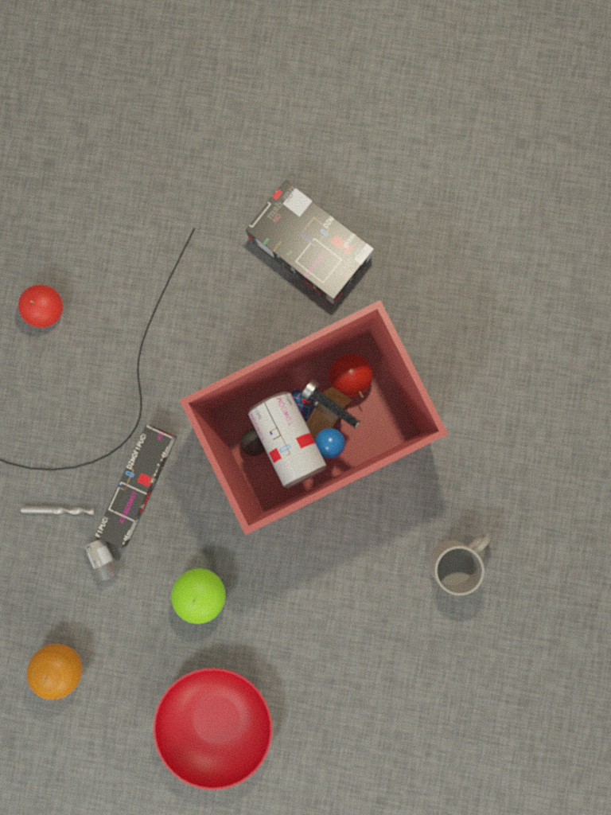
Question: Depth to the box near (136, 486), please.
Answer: 1.29 metres

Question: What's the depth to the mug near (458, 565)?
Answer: 1.31 metres

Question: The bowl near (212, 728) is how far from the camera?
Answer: 1.30 metres

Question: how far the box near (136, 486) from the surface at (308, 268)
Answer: 0.43 metres

